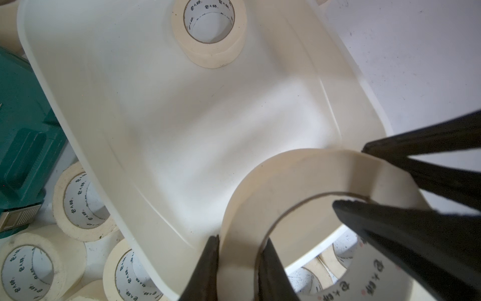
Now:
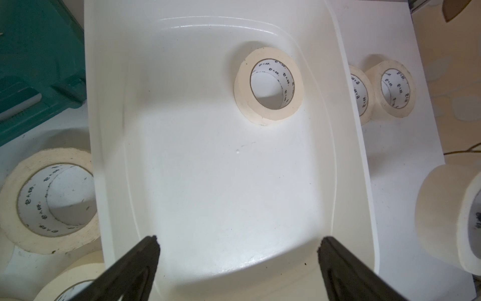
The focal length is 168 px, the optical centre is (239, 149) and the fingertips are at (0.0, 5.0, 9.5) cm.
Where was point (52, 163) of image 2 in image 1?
[72, 177]
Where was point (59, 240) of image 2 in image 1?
[100, 228]
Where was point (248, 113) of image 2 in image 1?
[201, 60]
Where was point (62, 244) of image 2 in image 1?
[103, 230]
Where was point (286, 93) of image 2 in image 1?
[232, 19]
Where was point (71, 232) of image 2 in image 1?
[105, 220]
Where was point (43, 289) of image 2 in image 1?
[105, 265]
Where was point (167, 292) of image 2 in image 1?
[198, 243]
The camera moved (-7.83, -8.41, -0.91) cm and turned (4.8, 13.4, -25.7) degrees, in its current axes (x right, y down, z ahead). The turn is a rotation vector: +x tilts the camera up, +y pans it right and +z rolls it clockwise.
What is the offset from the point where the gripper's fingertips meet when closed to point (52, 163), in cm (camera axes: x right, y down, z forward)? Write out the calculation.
Match in image 1: (72, 177)
Lens distortion: small
Without the rotation = (72, 177) rotated by (-4.8, -13.4, 25.7) degrees = (-28, 91)
Disparity in x = -28 - 52 = -80 px
Pixels from centre = -28 - 239 = -267 px
Depth = (focal length · move right - pixels from centre · move ahead) / disparity = (168 · (-7.83) - (-267) · (-0.91)) / (-80) = (-1315.44 - 242.97) / (-80) = -1558.41 / (-80) = 19.5 cm
Right of the camera ≈ -21.8 cm
Down from the camera ≈ 1.5 cm
Offset = (right, down, depth) - fingertips = (-21.8, 1.5, 19.5) - (0.0, 5.0, 9.5) = (-21.8, -3.5, 10.0) cm
If I closed now, would that point be between the fingertips? no
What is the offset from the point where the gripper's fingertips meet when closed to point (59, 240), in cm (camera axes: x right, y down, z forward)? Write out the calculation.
Match in image 1: (100, 228)
Lens distortion: small
Without the rotation = (100, 228) rotated by (-4.8, -13.4, 25.7) degrees = (-26, 169)
Disparity in x = -26 - 59 = -85 px
Pixels from centre = -26 - 239 = -265 px
Depth = (focal length · move right - pixels from centre · move ahead) / disparity = (168 · (-7.83) - (-265) · (-0.91)) / (-85) = (-1315.44 - 241.15) / (-85) = -1556.59 / (-85) = 18.3 cm
Right of the camera ≈ -19.7 cm
Down from the camera ≈ 9.2 cm
Offset = (right, down, depth) - fingertips = (-19.7, 9.2, 18.3) - (0.0, 5.0, 9.5) = (-19.7, 4.2, 8.8) cm
If I closed now, would that point be between the fingertips? no
